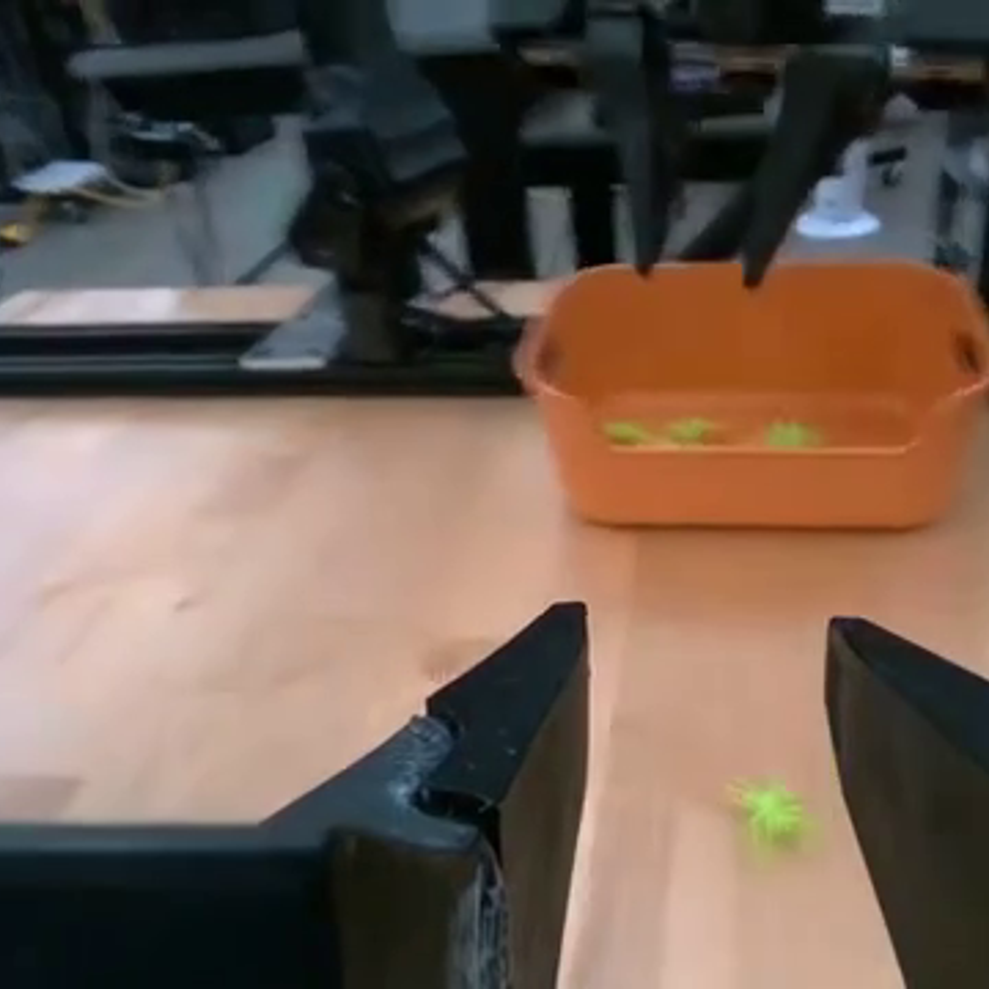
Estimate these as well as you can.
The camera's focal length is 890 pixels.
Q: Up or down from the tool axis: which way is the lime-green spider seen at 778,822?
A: Down
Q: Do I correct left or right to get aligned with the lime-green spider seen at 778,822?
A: Right
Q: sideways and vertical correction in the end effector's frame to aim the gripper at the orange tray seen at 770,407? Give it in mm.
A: Right by 74 mm; down by 64 mm
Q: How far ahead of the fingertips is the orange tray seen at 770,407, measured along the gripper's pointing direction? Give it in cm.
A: Approx. 38.9 cm
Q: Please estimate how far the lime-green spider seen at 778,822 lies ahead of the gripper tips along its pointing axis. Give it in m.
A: Approx. 0.138 m
